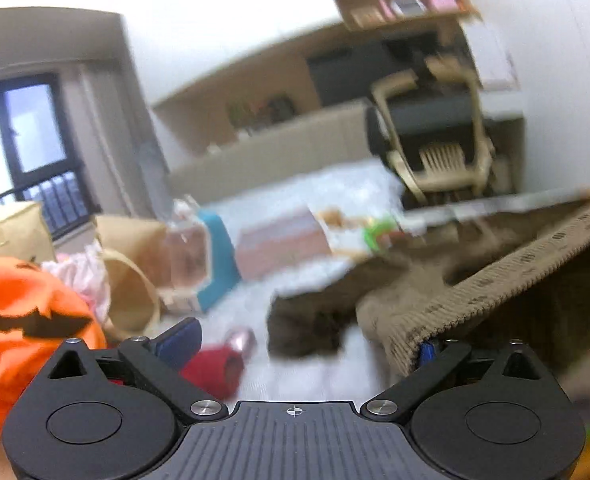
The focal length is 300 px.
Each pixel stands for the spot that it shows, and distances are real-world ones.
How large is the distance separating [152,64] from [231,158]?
995 mm

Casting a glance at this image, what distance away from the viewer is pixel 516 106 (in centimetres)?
120.4

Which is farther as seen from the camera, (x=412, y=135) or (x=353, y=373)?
(x=412, y=135)

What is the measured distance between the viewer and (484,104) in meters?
1.289

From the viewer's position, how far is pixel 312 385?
0.306 metres

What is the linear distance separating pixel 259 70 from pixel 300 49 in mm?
376

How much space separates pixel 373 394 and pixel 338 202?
2.466ft

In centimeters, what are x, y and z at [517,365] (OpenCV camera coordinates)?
(7.3, 4.1, 7.1)

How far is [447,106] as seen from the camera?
1048mm

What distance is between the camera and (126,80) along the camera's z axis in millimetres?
2298

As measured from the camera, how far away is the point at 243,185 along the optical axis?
1821 mm

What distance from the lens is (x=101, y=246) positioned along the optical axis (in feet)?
1.703

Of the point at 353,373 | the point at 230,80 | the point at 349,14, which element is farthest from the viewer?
the point at 230,80

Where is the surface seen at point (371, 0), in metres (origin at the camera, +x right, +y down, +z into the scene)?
(0.531, -1.668, 1.514)

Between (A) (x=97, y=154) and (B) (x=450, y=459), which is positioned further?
(A) (x=97, y=154)

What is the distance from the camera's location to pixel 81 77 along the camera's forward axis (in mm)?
1922

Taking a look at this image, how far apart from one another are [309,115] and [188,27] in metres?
1.086

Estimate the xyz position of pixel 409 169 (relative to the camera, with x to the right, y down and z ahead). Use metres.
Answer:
(0.511, -0.316, 1.234)

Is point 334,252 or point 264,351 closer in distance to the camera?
point 264,351

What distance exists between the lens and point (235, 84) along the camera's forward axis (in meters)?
2.043

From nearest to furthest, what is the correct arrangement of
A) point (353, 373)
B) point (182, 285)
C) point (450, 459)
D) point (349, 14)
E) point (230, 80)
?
point (450, 459), point (353, 373), point (182, 285), point (349, 14), point (230, 80)

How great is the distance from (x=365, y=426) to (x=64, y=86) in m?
3.093

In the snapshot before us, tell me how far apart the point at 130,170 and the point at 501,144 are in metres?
3.059
